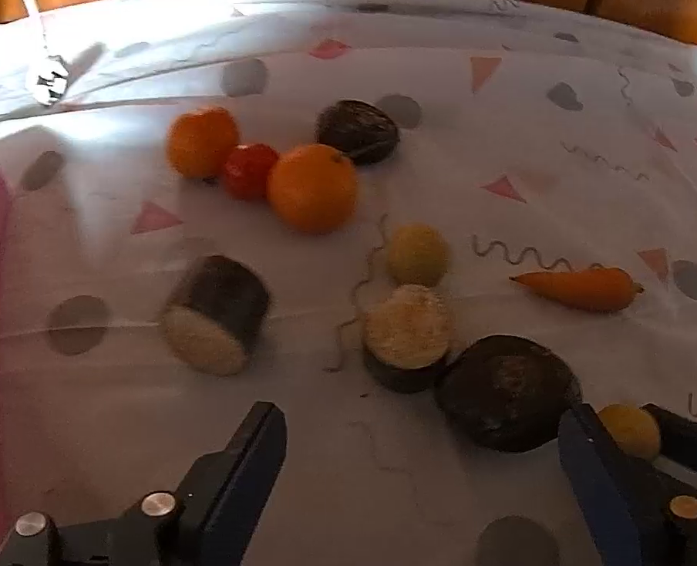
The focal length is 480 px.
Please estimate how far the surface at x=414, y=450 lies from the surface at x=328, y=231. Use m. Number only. 0.102
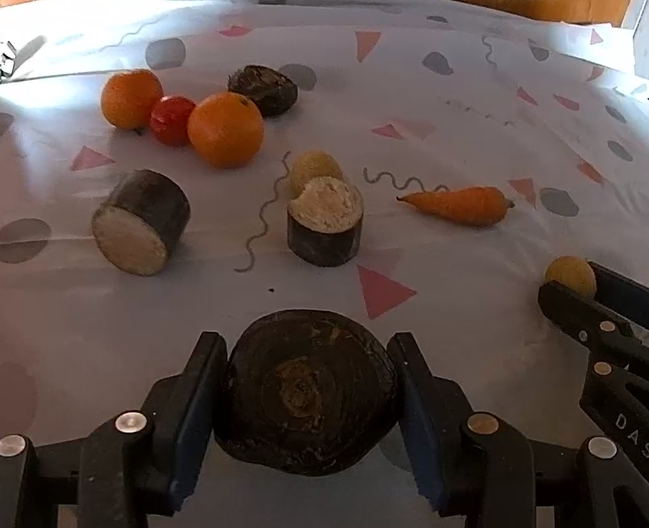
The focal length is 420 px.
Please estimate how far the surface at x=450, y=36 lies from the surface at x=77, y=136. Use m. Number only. 0.320
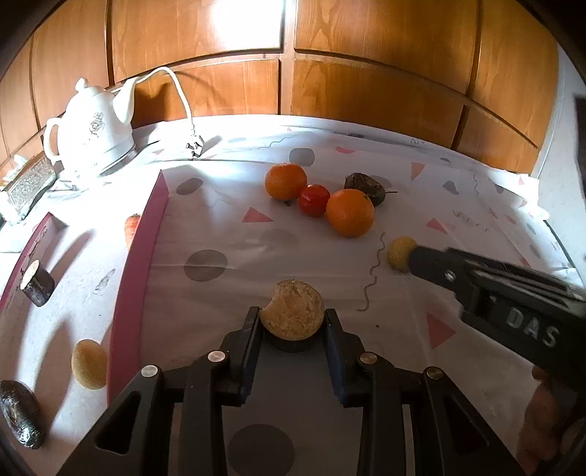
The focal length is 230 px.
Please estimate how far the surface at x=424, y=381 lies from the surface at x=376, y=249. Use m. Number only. 0.125
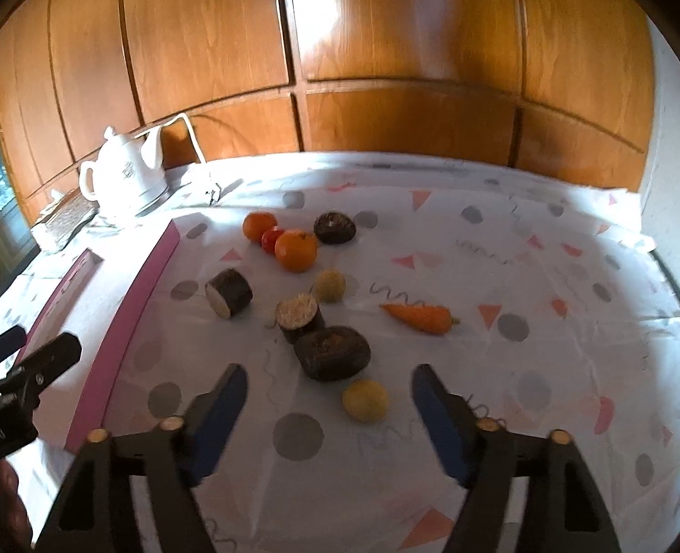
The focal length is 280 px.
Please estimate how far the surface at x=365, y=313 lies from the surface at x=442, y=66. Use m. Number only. 0.408
